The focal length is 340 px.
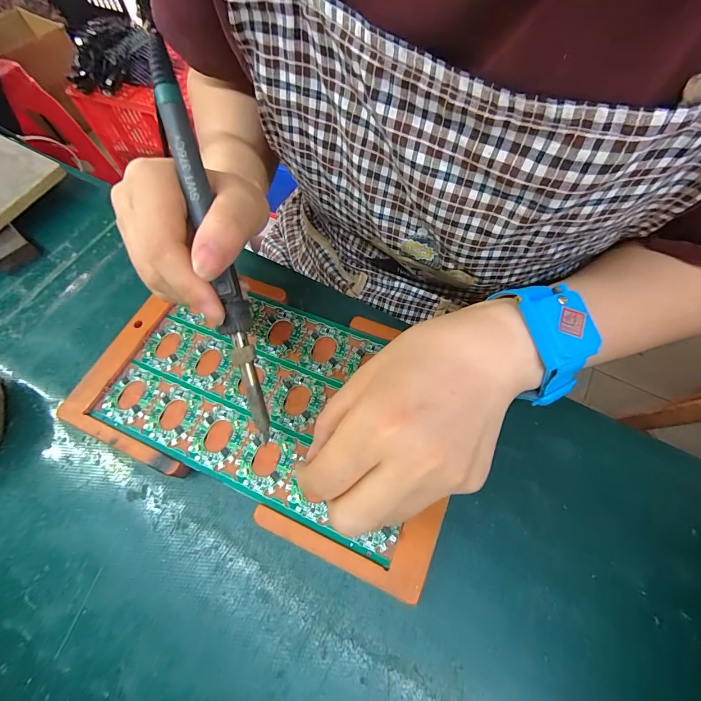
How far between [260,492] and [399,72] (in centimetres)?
21.9

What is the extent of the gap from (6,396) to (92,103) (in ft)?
4.14

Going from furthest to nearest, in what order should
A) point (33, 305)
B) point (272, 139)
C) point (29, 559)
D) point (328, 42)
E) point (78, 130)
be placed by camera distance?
point (78, 130)
point (33, 305)
point (272, 139)
point (29, 559)
point (328, 42)

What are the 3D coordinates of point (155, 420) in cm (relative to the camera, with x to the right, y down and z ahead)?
(-12.3, 4.4, 21.5)

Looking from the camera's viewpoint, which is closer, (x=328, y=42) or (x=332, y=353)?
(x=328, y=42)

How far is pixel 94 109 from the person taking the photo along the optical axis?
3.503ft

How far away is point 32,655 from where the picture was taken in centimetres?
17.3

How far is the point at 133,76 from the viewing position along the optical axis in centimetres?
100.4

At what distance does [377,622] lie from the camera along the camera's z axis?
17.5cm

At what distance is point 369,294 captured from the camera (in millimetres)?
326

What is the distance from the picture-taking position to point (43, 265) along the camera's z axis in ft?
0.95

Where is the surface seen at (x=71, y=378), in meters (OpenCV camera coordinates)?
(-0.198, 0.020, 0.243)

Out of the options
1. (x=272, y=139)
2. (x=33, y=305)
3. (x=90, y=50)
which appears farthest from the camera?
(x=90, y=50)

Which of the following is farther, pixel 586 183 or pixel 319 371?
pixel 319 371

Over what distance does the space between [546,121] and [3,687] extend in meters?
0.36

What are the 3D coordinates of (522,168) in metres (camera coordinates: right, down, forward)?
(0.076, -0.081, 0.151)

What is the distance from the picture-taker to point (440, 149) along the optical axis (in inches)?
6.48

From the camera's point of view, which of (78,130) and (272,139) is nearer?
(272,139)

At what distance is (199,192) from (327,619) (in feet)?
0.74

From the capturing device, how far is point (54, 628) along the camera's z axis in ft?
0.58

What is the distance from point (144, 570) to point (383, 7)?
1.005 ft

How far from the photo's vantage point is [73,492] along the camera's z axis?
208 millimetres

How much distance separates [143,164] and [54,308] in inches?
7.22
